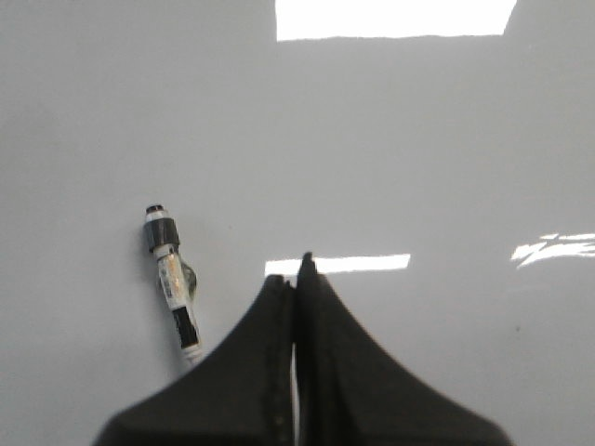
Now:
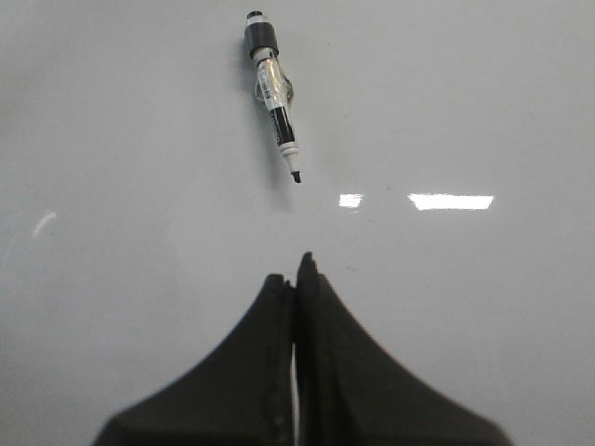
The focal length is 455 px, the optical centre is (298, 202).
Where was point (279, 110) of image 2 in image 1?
[181, 310]
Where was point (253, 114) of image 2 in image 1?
[155, 306]
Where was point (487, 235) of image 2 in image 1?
hidden
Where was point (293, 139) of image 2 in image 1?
[196, 341]
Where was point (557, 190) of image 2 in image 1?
[453, 364]
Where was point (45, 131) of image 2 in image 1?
out of view
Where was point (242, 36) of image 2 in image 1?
[142, 226]
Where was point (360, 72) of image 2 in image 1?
[263, 255]
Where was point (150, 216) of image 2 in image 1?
[40, 433]
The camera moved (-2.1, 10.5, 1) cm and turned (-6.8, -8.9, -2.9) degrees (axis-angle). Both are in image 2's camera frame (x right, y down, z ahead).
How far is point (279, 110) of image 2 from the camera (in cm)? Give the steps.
Same point in image 1: (181, 310)
Lens distortion: small
Corrected for the turn = (181, 310) rotated by (6.8, 8.9, 2.9) degrees = (252, 248)
Shift in y = 248 − 110 = 138 px
Pixels from centre = 248 − 202 = 46 px
Depth = (focal length × move down − pixels from centre × move ahead) / shift = (455 × 10.5 − 46 × 1) / 138 = (4777.5 − 46) / 138 = 4731.5 / 138 = 34.3 cm
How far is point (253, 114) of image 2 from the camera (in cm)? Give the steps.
Same point in image 1: (155, 306)
Lens distortion: small
Corrected for the turn = (155, 306) rotated by (6.8, 8.9, 2.9) degrees = (228, 243)
Shift in y = 243 − 114 = 129 px
Pixels from centre = 243 − 202 = 41 px
Depth = (focal length × move down − pixels from centre × move ahead) / shift = (455 × 10.5 − 41 × 1) / 129 = (4777.5 − 41) / 129 = 4736.5 / 129 = 36.7 cm
